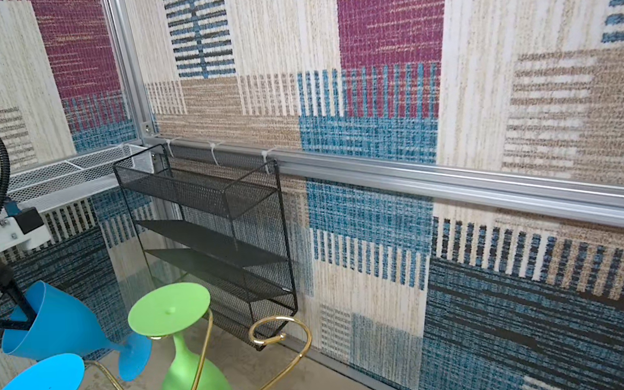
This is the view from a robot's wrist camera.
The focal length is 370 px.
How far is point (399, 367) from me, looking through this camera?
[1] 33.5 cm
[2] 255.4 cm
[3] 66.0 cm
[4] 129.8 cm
3
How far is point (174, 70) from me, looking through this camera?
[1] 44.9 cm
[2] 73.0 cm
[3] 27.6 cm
2
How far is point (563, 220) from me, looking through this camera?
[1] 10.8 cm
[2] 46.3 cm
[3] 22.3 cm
2
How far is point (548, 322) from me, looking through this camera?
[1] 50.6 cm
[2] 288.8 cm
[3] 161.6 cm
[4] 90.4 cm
1
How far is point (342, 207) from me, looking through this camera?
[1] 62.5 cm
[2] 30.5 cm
1
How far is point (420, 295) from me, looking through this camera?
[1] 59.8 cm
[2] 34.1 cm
1
